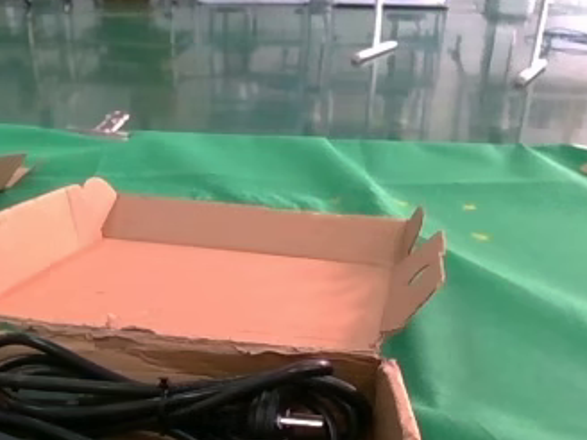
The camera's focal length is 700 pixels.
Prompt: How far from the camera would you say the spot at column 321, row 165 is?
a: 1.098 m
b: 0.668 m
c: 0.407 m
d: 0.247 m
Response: b

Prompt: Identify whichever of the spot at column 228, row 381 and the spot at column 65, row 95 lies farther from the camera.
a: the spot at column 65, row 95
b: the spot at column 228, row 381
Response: a

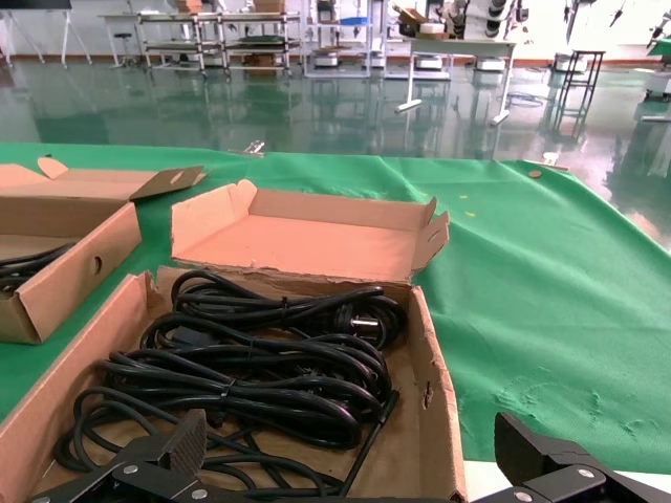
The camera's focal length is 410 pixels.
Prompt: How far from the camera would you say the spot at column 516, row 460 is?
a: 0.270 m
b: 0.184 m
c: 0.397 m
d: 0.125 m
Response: d

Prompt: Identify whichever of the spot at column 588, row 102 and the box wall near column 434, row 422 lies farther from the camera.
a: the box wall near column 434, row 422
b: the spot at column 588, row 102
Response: b

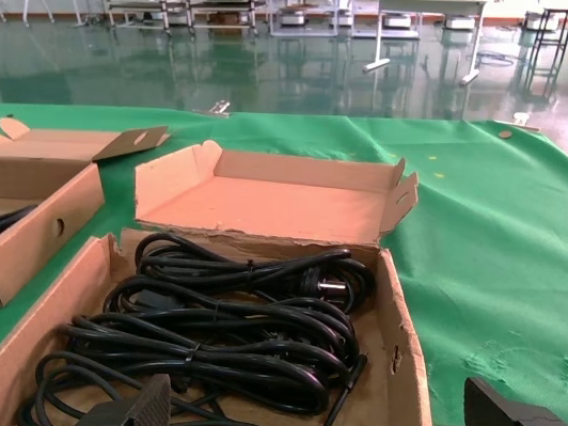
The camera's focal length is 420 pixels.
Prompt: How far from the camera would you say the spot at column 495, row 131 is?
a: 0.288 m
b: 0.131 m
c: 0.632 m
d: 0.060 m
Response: c

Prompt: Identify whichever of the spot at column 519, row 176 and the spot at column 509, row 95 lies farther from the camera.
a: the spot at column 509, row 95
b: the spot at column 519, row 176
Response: a

